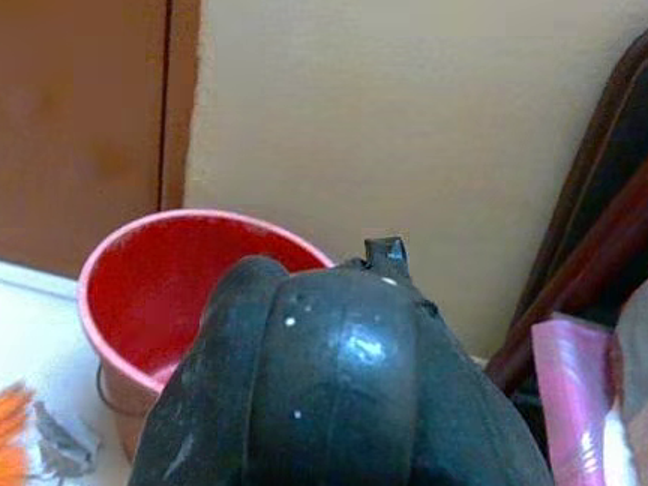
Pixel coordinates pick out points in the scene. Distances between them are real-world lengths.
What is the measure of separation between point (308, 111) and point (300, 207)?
14.0cm

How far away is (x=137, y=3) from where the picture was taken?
64.3 cm

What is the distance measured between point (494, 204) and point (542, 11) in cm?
23.1

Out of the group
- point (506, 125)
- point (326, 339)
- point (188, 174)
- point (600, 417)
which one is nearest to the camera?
point (326, 339)

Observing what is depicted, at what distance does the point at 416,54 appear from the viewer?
0.644 metres

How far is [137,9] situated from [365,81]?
10.26 inches

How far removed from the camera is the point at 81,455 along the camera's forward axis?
0.754 m

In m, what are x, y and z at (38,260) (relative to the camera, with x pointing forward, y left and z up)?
(0.917, 0.447, -0.026)

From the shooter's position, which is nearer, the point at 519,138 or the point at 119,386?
the point at 119,386

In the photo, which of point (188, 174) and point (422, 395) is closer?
point (422, 395)

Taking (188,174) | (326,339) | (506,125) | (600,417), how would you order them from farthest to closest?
(188,174), (506,125), (600,417), (326,339)

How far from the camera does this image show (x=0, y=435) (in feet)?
2.425

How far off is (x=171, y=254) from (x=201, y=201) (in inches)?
4.05

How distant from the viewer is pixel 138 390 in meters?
0.575

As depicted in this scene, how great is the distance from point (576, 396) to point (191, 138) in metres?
0.510

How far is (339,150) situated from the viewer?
73.3 cm

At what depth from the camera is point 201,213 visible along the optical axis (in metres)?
0.723

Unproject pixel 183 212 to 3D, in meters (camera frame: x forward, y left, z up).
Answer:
(0.717, 0.167, 0.038)

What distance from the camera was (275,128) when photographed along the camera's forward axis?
72.6 centimetres

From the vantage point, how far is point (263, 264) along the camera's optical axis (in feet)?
0.267

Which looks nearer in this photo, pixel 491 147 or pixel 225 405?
pixel 225 405

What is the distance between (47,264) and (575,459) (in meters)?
0.764

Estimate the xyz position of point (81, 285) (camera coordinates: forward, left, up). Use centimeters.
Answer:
(62.2, 25.5, -4.4)
